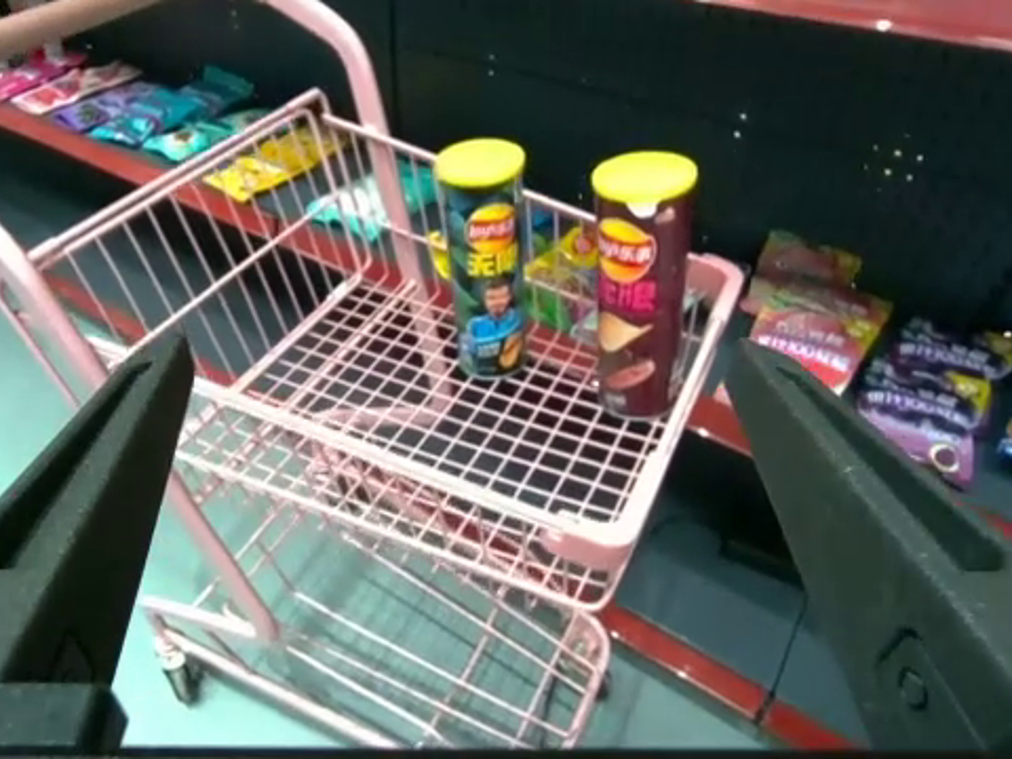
Is the yellow-lidded maroon can at (x=646, y=180) narrow enough to grasp if the fingers open to 0.14m?
yes
The yellow-lidded maroon can at (x=646, y=180) is the destination. Which way should the yellow-lidded multicoloured can at (x=481, y=165) be pushed: left or right?
right
Quick one: the yellow-lidded multicoloured can at (x=481, y=165) wider than 0.03m?
yes
